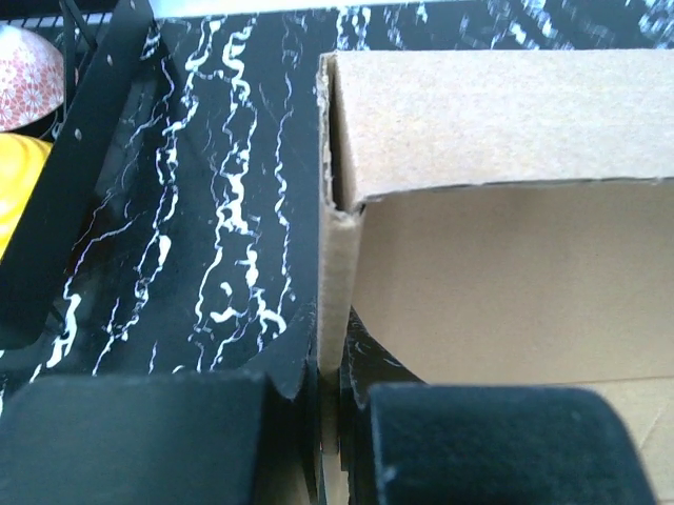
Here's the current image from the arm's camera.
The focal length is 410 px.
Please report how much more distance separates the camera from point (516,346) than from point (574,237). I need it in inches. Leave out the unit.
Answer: 1.4
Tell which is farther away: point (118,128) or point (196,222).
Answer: point (118,128)
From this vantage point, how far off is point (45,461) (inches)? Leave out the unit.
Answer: 1.2
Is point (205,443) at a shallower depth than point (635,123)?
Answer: Yes.
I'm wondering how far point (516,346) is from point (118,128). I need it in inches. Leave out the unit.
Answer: 15.3
